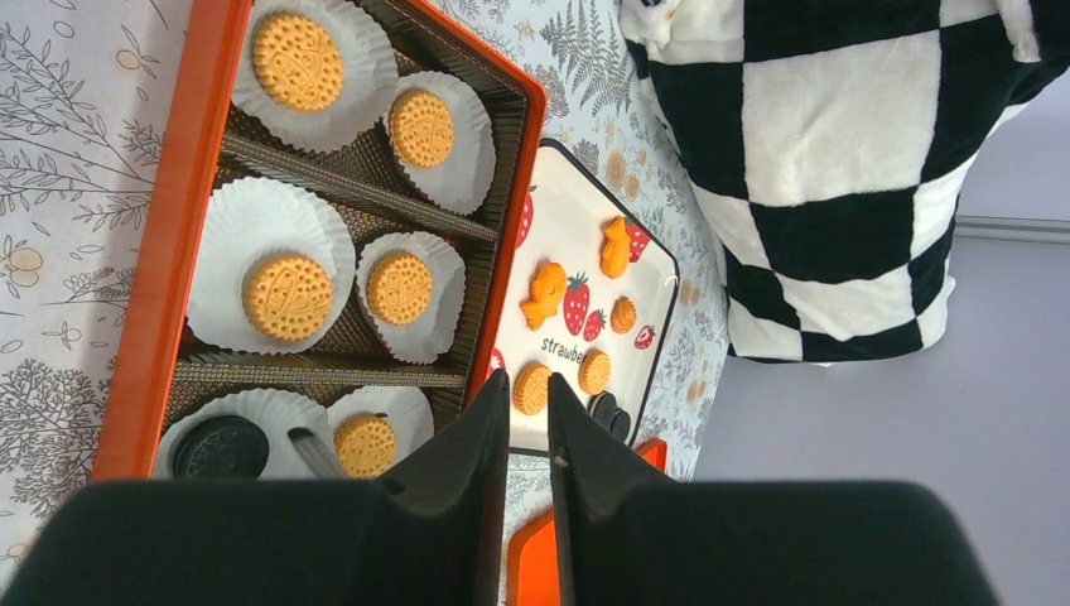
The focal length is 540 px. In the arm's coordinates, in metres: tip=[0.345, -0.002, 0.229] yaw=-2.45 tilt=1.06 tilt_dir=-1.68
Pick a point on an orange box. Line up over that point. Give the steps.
Orange box: pixel (433, 41)
Where the gripper would land: (218, 293)
Error right in the image: about 0.127 m
Error up in the image: about 0.138 m
Image right, in the arm's axes = (cos(yaw), sin(yaw)) = (cos(-2.45), sin(-2.45)) = (-0.770, -0.638)
Image up, in the arm's axes = (-sin(yaw), cos(yaw)) = (0.638, -0.770)
Move = error right * image right + error up * image up = 0.127 * (-0.770, -0.638) + 0.138 * (0.638, -0.770) = (-0.010, -0.187) m
Target = tip + move = (0.345, -0.002) + (-0.010, -0.187) = (0.335, -0.189) m
Distance to move = sqrt((-0.010)^2 + (-0.187)^2) = 0.187 m
Lined up before moving (within 0.02 m)? 0.187 >= 0.02, so no
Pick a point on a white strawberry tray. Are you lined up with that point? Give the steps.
White strawberry tray: pixel (569, 207)
Where the gripper would land: (218, 293)
Error right in the image: about 0.320 m
Error up in the image: about 0.034 m
Image right, in the arm's axes = (cos(yaw), sin(yaw)) = (cos(-2.45), sin(-2.45)) = (-0.770, -0.638)
Image up, in the arm's axes = (-sin(yaw), cos(yaw)) = (0.638, -0.770)
Move = error right * image right + error up * image up = 0.320 * (-0.770, -0.638) + 0.034 * (0.638, -0.770) = (-0.225, -0.230) m
Target = tip + move = (0.345, -0.002) + (-0.225, -0.230) = (0.120, -0.232) m
Distance to move = sqrt((-0.225)^2 + (-0.230)^2) = 0.322 m
Lined up (within 0.02 m)? 0.322 >= 0.02, so no
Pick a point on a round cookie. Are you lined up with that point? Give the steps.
Round cookie: pixel (295, 51)
Where the gripper would land: (218, 293)
Error right in the image: about 0.051 m
Error up in the image: about 0.121 m
Image right, in the arm's axes = (cos(yaw), sin(yaw)) = (cos(-2.45), sin(-2.45)) = (-0.770, -0.638)
Image up, in the arm's axes = (-sin(yaw), cos(yaw)) = (0.638, -0.770)
Move = error right * image right + error up * image up = 0.051 * (-0.770, -0.638) + 0.121 * (0.638, -0.770) = (0.038, -0.126) m
Target = tip + move = (0.345, -0.002) + (0.038, -0.126) = (0.383, -0.128) m
Distance to move = sqrt(0.038^2 + (-0.126)^2) = 0.132 m
Lined up (within 0.02 m)? 0.132 >= 0.02, so no
